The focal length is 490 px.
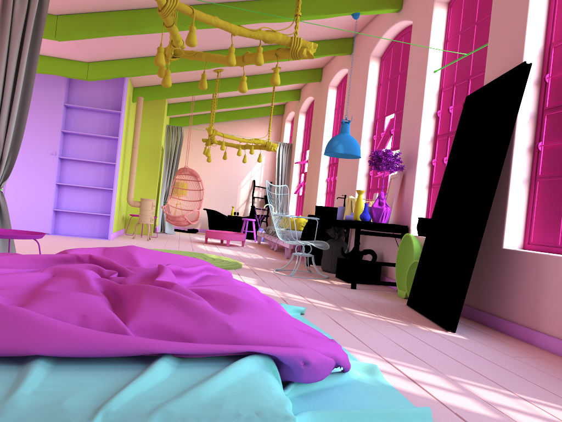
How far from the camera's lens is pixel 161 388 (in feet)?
4.97

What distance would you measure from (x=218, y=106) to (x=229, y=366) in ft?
37.0

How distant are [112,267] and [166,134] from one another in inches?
408

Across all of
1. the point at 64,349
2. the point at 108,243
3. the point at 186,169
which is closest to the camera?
the point at 64,349

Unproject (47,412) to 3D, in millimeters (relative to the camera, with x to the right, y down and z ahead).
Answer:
(-642, 539, 1338)

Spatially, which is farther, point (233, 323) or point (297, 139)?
point (297, 139)

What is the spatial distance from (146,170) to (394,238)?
6826 millimetres

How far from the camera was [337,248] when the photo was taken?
724 centimetres

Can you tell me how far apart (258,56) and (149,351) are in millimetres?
3513

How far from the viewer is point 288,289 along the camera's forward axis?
521cm

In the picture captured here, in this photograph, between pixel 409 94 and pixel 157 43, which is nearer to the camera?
pixel 409 94

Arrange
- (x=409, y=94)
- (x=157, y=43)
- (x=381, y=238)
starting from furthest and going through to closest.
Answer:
(x=157, y=43) → (x=381, y=238) → (x=409, y=94)

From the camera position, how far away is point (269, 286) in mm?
5347

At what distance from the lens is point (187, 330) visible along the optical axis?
1.80 meters

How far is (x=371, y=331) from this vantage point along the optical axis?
11.8ft

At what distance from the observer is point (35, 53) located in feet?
14.4

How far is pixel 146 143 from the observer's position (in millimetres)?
11047

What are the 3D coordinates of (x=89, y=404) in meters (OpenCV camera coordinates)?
(-0.55, 0.53, 1.39)

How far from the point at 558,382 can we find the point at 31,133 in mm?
8611

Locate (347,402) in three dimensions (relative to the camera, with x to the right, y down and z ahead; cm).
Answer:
(29, 82, 214)

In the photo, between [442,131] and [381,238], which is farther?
[381,238]

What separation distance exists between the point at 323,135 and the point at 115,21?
514cm

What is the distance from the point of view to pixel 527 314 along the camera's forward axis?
3.85m
